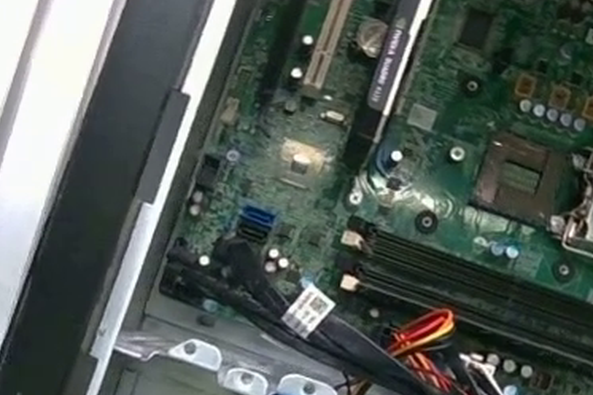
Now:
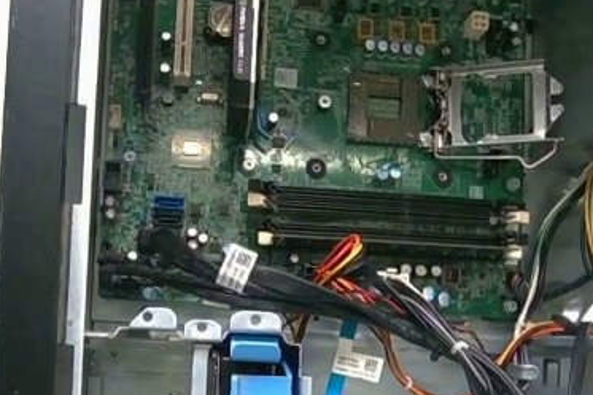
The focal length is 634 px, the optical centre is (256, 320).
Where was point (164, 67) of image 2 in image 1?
[296, 72]
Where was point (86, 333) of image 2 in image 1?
[117, 346]
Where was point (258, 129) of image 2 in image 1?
[376, 164]
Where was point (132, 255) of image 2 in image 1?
[204, 260]
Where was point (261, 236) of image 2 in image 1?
[345, 279]
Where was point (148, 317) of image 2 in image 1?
[190, 350]
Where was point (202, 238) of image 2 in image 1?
[283, 262]
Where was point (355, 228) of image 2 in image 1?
[449, 299]
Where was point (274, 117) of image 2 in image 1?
[397, 155]
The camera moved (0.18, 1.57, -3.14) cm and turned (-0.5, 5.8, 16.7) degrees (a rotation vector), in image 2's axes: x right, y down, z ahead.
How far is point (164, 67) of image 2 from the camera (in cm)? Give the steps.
In image 1: (296, 72)
Lens distortion: small
With the camera's turn undone = (296, 72) rotated by (0.5, -5.8, -16.7) degrees = (158, 73)
Parallax in x = 158 - 164 = -6 px, too small to triangulate
Depth by eye ≈ 34.6 cm
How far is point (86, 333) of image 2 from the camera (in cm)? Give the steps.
In image 1: (117, 346)
Lens distortion: small
With the camera's turn undone = (117, 346) rotated by (0.5, -5.8, -16.7) degrees = (62, 390)
Parallax in y = 390 - 333 = 57 px
Pixels from centre = 390 - 320 = 70 px
Depth = (focal length · move down - pixels from centre · move ahead) / parallax = (634 · 1.57 - 70 · (-3.14)) / 57 = (995.38 - (-219.8)) / 57 = 1215.18 / 57 = 21.3 cm
